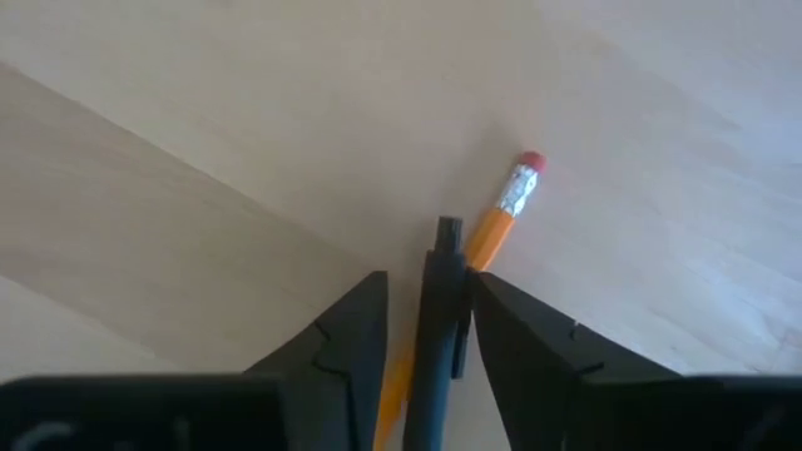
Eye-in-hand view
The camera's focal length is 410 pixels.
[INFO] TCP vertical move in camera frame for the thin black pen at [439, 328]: Down
